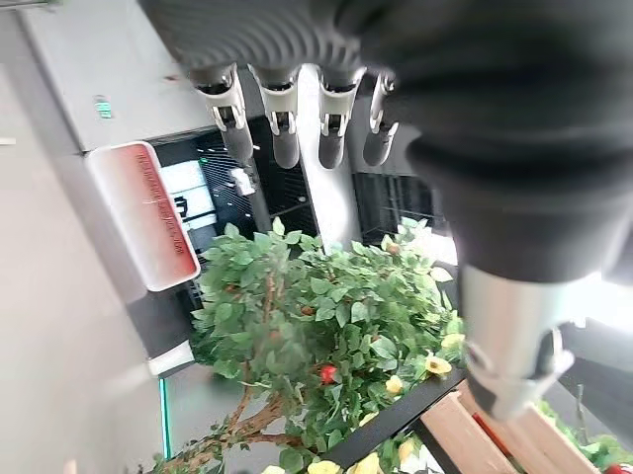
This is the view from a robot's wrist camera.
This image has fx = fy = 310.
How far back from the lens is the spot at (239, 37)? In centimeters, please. Roughly 7.8 centimeters from the viewpoint.
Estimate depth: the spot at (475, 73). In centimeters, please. Somewhere near 6.3 centimeters.
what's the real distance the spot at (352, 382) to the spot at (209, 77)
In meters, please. Somewhere around 0.982 meters.
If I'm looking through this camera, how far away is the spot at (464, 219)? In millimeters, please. Roughly 80 millimeters.
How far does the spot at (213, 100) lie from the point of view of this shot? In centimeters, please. Estimated at 13.3 centimeters.
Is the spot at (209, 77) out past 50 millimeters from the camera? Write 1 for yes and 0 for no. 1
